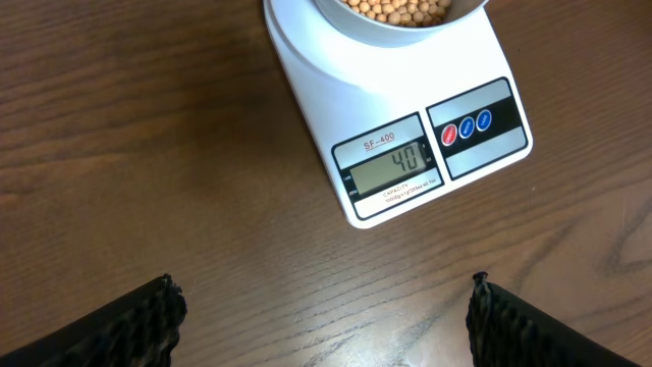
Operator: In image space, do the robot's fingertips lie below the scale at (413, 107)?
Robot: yes
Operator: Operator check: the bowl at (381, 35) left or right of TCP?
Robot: right
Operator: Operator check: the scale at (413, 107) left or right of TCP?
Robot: right
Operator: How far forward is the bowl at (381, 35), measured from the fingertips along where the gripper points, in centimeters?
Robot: ~11.9 centimeters
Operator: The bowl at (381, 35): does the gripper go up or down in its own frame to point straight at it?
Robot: up
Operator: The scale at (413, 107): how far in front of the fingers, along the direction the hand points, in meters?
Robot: ~0.158 meters
